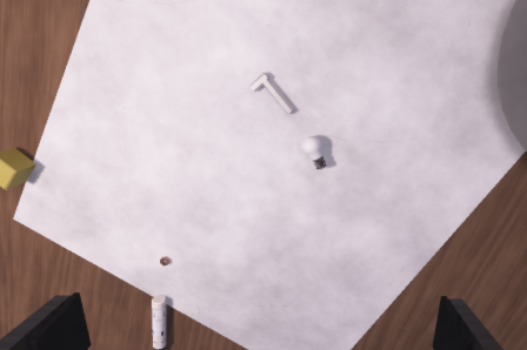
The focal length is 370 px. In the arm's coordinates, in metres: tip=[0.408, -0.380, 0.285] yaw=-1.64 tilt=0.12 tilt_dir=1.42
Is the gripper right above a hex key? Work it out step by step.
Hex key: at (272, 91)
Spot straight below the gripper: (325, 122)
Offset right in the image ≈ -0.052 m
Offset up in the image ≈ 0.030 m
Image right, in the arm's axes = (cos(yaw), sin(yaw)) = (cos(-1.64), sin(-1.64)) = (-0.069, -0.998)
Image up, in the arm's axes = (-sin(yaw), cos(yaw)) = (0.998, -0.069)
Move = offset right × image right + offset up × image up = -0.052 × (-0.069, -0.998) + 0.030 × (0.998, -0.069) = (0.034, 0.050) m
Goal = tip + move = (0.408, -0.380) + (0.034, 0.050) = (0.442, -0.330) m
Distance to move = √(0.034² + 0.050²) = 0.060 m
Lined up (within 0.02 m)? 0.060 ≥ 0.02, so no
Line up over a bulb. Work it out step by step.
Bulb: at (314, 152)
Spot straight below the gripper: (325, 122)
Offset right in the image ≈ -0.009 m
Offset up in the image ≈ -0.026 m
Image right, in the arm's axes = (cos(yaw), sin(yaw)) = (cos(-1.64), sin(-1.64)) = (-0.069, -0.998)
Image up, in the arm's axes = (-sin(yaw), cos(yaw)) = (0.998, -0.069)
Move = offset right × image right + offset up × image up = -0.009 × (-0.069, -0.998) + (-0.026) × (0.998, -0.069) = (-0.025, 0.011) m
Goal = tip + move = (0.408, -0.380) + (-0.025, 0.011) = (0.383, -0.369) m
Distance to move = √((-0.025)² + 0.011²) = 0.027 m
Already lined up (within 0.02 m)? 0.027 ≥ 0.02, so no
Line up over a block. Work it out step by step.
Block: at (8, 168)
Spot straight below the gripper: (325, 122)
Offset right in the image ≈ -0.332 m
Offset up in the image ≈ -0.057 m
Image right, in the arm's axes = (cos(yaw), sin(yaw)) = (cos(-1.64), sin(-1.64)) = (-0.069, -0.998)
Image up, in the arm's axes = (-sin(yaw), cos(yaw)) = (0.998, -0.069)
Move = offset right × image right + offset up × image up = -0.332 × (-0.069, -0.998) + (-0.057) × (0.998, -0.069) = (-0.034, 0.335) m
Goal = tip + move = (0.408, -0.380) + (-0.034, 0.335) = (0.374, -0.045) m
Distance to move = √((-0.034)² + 0.335²) = 0.337 m
Already lined up (within 0.02 m)? 0.337 ≥ 0.02, so no
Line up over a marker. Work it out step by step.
Marker: at (159, 324)
Spot straight below the gripper: (325, 122)
Offset right in the image ≈ -0.197 m
Offset up in the image ≈ -0.258 m
Image right, in the arm's axes = (cos(yaw), sin(yaw)) = (cos(-1.64), sin(-1.64)) = (-0.069, -0.998)
Image up, in the arm's axes = (-sin(yaw), cos(yaw)) = (0.998, -0.069)
Move = offset right × image right + offset up × image up = -0.197 × (-0.069, -0.998) + (-0.258) × (0.998, -0.069) = (-0.244, 0.214) m
Goal = tip + move = (0.408, -0.380) + (-0.244, 0.214) = (0.164, -0.166) m
Distance to move = √((-0.244)² + 0.214²) = 0.325 m
Already lined up (within 0.02 m)? 0.325 ≥ 0.02, so no
